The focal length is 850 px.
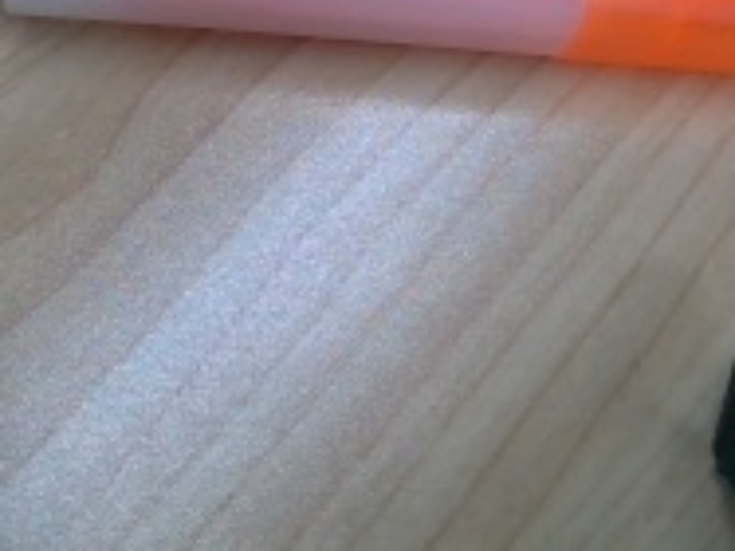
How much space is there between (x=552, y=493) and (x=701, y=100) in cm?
5.9

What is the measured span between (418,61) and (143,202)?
1.68 inches

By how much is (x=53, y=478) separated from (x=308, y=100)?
0.058 metres

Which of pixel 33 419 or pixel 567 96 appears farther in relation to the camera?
pixel 567 96

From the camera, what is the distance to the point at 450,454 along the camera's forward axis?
9.6 centimetres

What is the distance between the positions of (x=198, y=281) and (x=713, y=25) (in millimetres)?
72

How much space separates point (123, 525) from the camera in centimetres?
8.7

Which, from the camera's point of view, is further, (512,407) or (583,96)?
(583,96)

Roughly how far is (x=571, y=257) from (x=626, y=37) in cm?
3.0

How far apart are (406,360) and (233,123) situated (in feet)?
0.125

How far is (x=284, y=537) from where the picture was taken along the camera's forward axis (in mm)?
89

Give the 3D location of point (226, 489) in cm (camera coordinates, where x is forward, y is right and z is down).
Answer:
(9.0, -1.5, 2.3)

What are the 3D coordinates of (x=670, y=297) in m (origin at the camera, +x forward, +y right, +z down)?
(0.109, 0.036, 0.003)

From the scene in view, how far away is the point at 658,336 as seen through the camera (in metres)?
0.106

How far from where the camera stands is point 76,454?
89 millimetres

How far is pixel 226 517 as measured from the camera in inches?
3.51

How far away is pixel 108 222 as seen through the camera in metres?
0.102

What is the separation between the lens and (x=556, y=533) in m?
0.094

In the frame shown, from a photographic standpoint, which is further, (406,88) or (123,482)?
(406,88)

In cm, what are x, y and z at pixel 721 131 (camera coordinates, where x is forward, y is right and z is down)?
(12.1, 4.6, -1.9)

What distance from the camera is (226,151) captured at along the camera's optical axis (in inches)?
4.28
